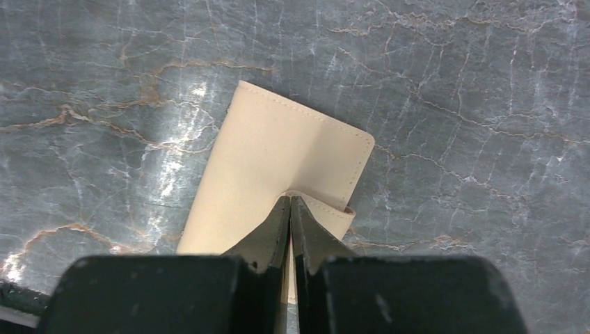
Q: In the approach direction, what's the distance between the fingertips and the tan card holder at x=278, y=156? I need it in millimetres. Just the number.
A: 27
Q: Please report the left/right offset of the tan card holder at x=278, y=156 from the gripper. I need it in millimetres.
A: left: 7
